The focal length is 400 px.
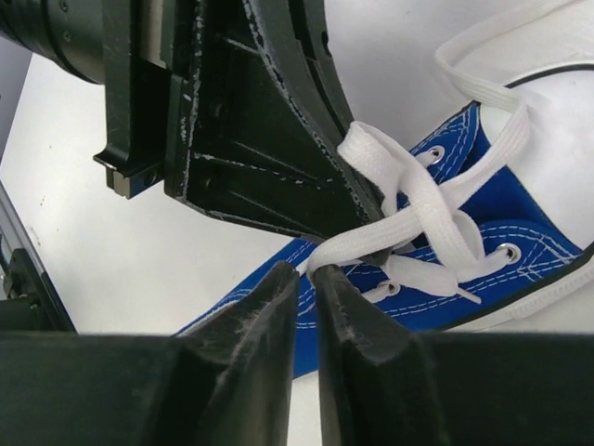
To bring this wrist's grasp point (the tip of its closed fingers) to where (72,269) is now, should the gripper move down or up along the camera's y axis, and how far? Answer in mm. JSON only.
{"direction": "down", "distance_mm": 34}

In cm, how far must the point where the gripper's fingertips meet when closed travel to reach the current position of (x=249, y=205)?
3.3

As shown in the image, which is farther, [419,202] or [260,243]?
[260,243]

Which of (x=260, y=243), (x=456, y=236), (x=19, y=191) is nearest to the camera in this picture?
(x=456, y=236)

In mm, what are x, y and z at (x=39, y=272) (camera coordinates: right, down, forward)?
(-311, 60, 493)

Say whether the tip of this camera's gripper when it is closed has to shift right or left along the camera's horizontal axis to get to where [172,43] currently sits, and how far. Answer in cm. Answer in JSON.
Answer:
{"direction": "left", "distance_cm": 3.8}

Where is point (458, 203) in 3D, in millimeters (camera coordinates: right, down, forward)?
(57, -7, 139)

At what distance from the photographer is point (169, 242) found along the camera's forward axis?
0.342 metres

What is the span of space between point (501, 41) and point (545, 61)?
0.023m

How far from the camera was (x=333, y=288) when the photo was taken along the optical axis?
11.6 centimetres

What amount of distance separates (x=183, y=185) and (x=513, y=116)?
0.126m

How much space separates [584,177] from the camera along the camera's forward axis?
138 millimetres

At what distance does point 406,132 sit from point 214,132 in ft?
0.392

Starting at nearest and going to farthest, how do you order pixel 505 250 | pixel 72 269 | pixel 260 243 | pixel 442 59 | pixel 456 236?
pixel 456 236
pixel 505 250
pixel 442 59
pixel 260 243
pixel 72 269

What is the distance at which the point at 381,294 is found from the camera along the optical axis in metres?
0.172

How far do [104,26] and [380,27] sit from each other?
0.537 feet

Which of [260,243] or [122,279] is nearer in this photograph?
[260,243]

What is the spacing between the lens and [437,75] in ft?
0.684

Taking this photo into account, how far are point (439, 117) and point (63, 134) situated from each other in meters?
0.426

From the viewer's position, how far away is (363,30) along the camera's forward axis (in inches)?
9.25

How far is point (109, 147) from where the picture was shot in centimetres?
13.6

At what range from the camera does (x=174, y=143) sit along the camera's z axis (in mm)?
137

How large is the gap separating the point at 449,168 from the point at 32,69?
0.561 meters

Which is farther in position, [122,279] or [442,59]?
[122,279]

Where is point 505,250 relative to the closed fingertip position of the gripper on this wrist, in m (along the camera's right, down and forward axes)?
(0.077, -0.007, 0.002)

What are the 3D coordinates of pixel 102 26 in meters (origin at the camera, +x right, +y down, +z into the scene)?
(-0.055, -0.056, 0.115)

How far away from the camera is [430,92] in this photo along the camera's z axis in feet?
0.691
